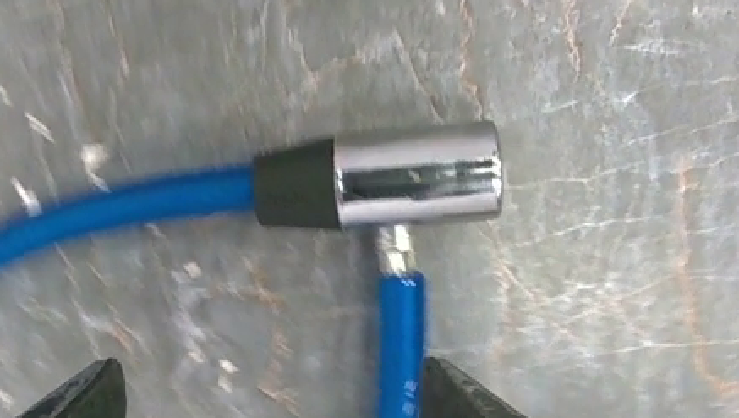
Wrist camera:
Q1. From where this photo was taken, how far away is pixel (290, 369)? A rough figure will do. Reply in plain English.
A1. About 0.21 m.

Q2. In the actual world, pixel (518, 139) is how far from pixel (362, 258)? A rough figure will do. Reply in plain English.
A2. That's roughly 0.05 m.

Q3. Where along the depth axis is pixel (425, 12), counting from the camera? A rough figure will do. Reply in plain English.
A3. Looks like 0.19 m.

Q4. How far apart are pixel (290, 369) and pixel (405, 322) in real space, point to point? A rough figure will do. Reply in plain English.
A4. ~0.04 m

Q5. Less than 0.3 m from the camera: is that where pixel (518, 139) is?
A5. Yes.

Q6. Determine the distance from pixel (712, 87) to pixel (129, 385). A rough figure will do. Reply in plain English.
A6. The distance is about 0.18 m.

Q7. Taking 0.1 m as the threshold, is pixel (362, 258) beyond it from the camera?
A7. Yes.

